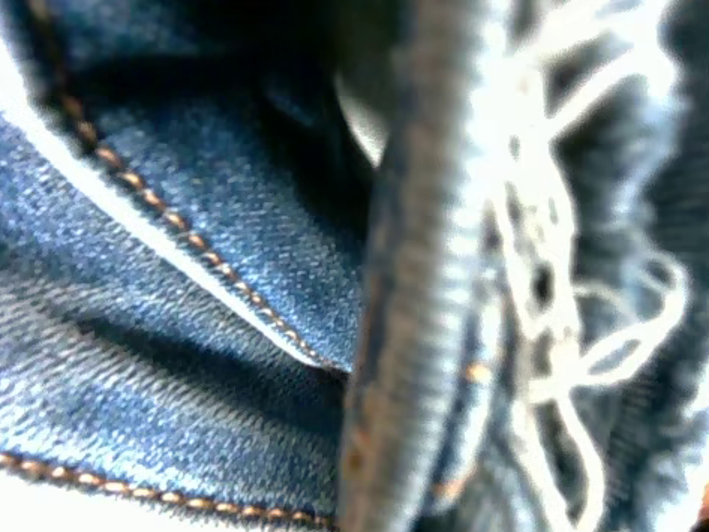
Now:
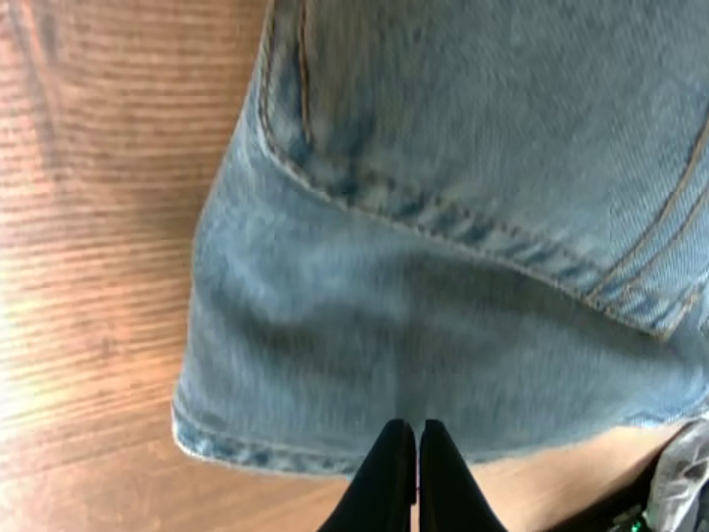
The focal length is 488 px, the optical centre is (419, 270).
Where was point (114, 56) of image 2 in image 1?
out of view
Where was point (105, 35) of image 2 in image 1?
out of view
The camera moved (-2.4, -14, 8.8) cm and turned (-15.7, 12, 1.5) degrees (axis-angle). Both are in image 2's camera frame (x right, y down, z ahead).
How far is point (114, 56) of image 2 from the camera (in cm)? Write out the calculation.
Match in image 1: out of view, so can't triangulate
Depth by eye ≈ 7.3 cm
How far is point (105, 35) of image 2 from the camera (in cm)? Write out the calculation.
Match in image 1: out of view, so can't triangulate
Depth by eye ≈ 7.1 cm
